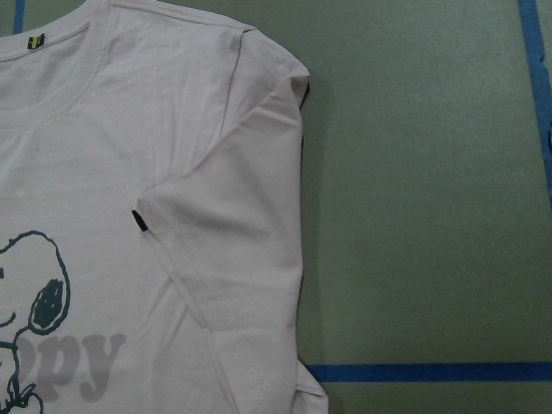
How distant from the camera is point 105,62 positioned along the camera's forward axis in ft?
1.220

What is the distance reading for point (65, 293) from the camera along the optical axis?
13.40 inches

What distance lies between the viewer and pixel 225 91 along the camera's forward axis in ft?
1.097

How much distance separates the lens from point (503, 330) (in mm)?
252

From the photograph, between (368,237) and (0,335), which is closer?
(368,237)

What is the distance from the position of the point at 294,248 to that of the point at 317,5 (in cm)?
17.3

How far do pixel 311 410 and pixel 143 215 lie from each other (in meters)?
0.169

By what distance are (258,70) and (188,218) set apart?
0.115 meters

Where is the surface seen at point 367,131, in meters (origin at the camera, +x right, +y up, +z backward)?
(0.059, 0.048, -0.298)

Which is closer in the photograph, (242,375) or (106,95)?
(242,375)

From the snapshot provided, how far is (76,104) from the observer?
1.220 ft

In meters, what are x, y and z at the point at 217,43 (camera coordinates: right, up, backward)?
(-0.043, 0.121, -0.344)

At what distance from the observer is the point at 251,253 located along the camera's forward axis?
0.979 feet

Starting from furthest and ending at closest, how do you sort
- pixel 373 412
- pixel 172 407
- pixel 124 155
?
pixel 124 155 → pixel 172 407 → pixel 373 412

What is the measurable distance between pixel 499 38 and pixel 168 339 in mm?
285

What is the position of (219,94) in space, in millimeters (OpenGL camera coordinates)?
(-40, 81, -335)

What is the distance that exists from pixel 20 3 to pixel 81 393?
0.338 metres

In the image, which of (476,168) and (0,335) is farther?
(0,335)

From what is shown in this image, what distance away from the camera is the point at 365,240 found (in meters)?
0.285

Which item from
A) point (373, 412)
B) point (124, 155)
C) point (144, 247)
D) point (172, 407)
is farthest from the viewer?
point (124, 155)

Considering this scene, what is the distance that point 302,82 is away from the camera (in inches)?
12.44

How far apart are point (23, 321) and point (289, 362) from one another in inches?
8.22

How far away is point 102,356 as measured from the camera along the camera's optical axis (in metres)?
0.320
